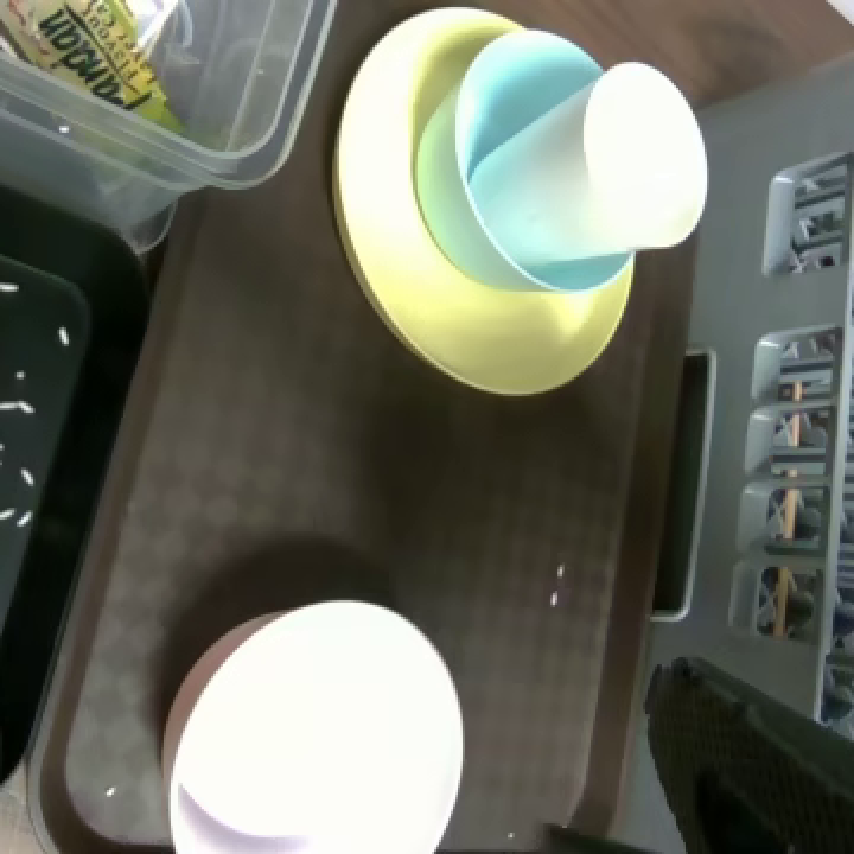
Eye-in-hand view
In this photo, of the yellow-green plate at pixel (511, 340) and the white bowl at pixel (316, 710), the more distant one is the yellow-green plate.
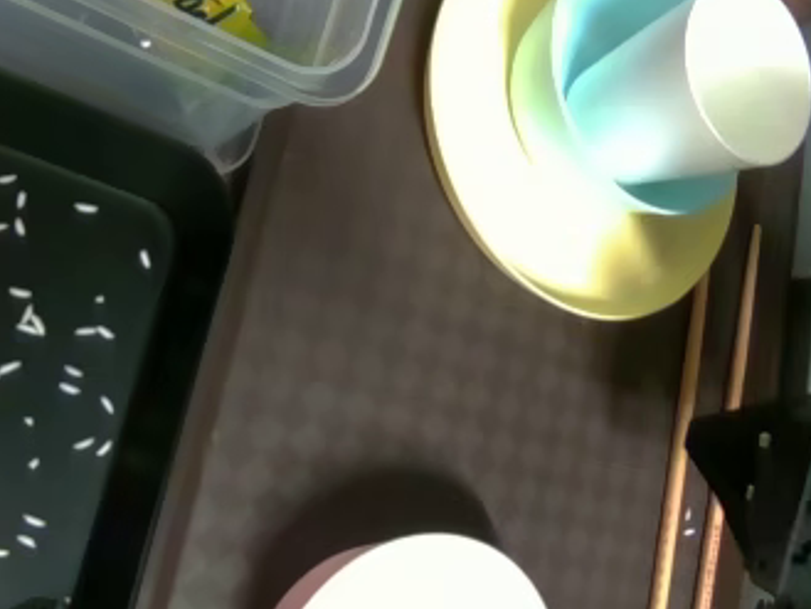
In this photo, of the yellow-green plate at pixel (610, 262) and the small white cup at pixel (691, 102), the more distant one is the yellow-green plate.
